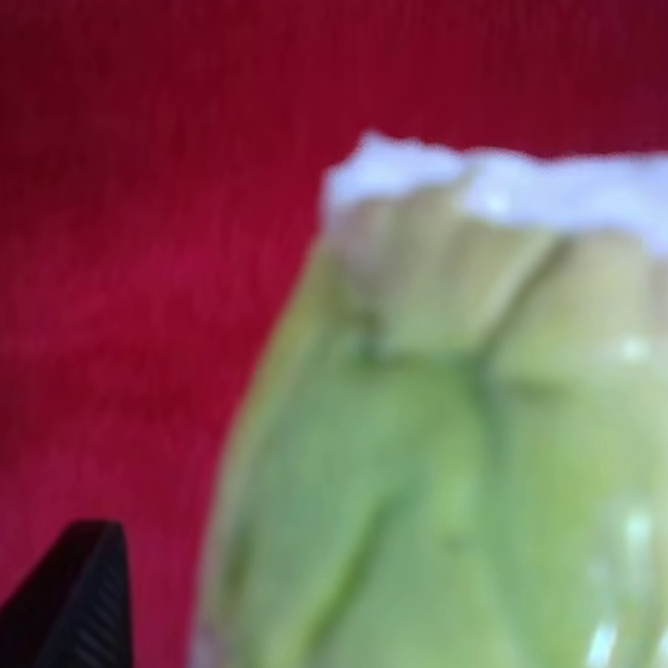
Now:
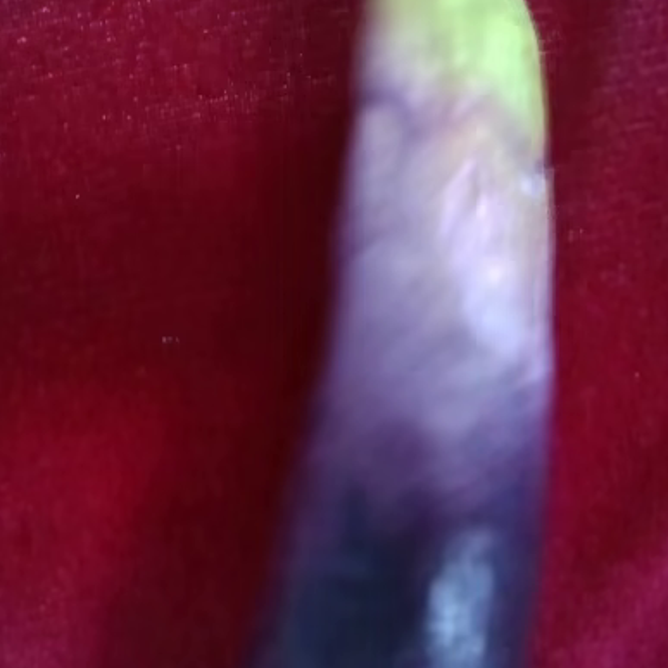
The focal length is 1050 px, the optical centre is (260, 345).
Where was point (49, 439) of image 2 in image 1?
[208, 33]
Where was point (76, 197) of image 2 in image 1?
out of view
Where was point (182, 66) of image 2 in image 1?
out of view
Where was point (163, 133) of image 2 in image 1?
out of view
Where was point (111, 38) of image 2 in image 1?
out of view
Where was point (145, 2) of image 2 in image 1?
out of view
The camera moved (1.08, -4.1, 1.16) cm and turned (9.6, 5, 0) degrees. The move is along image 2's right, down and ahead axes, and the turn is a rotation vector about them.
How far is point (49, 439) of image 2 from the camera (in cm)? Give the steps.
In image 1: (208, 33)
Lens distortion: small
Corrected for the turn = (208, 33) rotated by (-9.6, -5, 0) degrees = (119, 215)
Shift in y = 215 - 439 = -224 px
Pixels from centre = 215 - 345 = -130 px
Depth = (focal length · move down - pixels from centre · move ahead) / shift = (1050 · (-4.1) - (-130) · 1.16) / (-224) = (-4305 - (-150.8)) / (-224) = -4154.2 / (-224) = 18.5 cm
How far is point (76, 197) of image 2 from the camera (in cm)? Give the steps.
In image 1: out of view, so can't triangulate
Depth ≈ 17.6 cm
